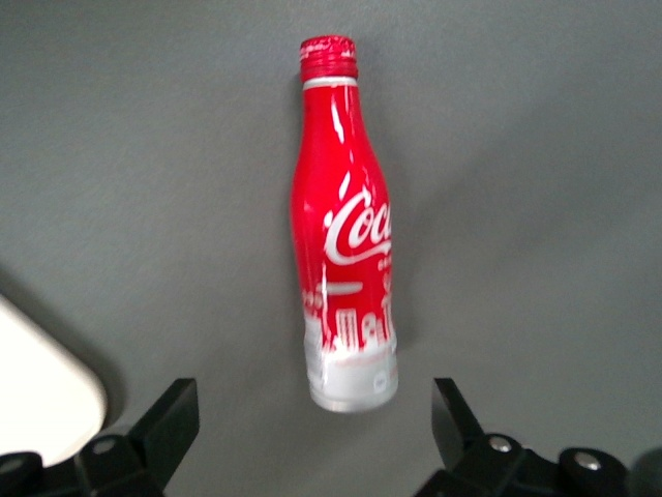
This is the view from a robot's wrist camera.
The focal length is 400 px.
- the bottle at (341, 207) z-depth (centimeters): 18.2
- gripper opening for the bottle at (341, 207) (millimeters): 48
